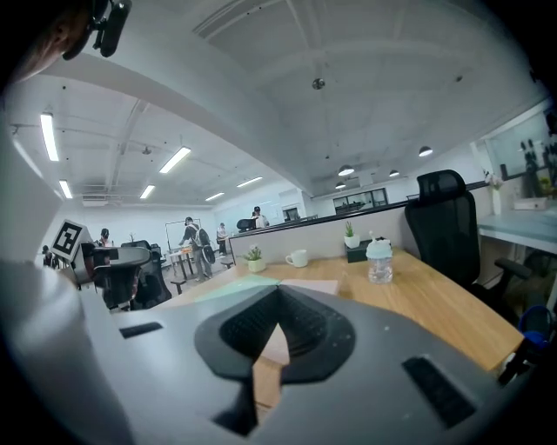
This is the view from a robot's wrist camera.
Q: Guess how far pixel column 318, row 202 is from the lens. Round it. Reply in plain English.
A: Close to 5.7 m.
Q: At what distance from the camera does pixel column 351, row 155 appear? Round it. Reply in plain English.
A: I'd say 4.4 m.
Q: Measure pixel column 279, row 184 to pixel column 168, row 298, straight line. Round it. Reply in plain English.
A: About 5.1 m, straight-line.
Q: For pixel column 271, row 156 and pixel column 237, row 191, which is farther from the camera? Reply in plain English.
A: Farther: pixel column 237, row 191
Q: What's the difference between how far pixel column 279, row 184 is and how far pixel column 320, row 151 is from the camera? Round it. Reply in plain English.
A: Depth difference is 1.2 m.
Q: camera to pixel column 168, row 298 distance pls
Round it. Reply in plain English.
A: Close to 1.1 m.
